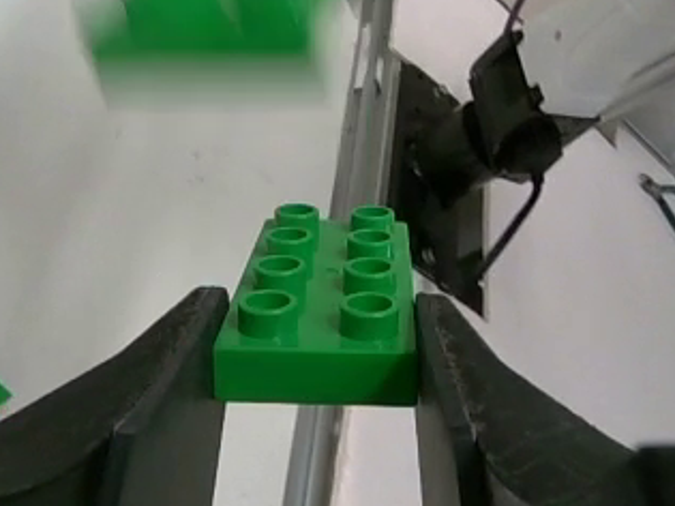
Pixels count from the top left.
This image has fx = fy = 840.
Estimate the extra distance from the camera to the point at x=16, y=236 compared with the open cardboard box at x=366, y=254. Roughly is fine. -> Not visible.
Locate a green block with one point. -> x=318, y=316
